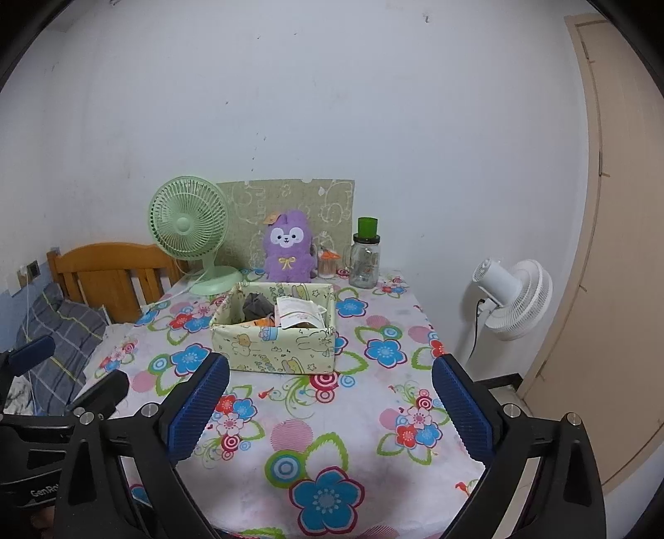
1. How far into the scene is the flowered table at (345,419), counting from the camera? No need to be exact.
About 33 centimeters from the camera.
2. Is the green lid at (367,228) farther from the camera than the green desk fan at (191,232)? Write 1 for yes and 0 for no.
1
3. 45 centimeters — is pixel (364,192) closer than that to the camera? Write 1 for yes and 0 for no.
0
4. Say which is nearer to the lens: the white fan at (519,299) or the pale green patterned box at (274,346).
The pale green patterned box is in front.
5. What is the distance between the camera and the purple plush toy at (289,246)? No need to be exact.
Depth: 68 centimeters.
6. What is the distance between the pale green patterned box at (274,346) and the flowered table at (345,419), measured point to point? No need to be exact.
Estimated: 15 centimeters.
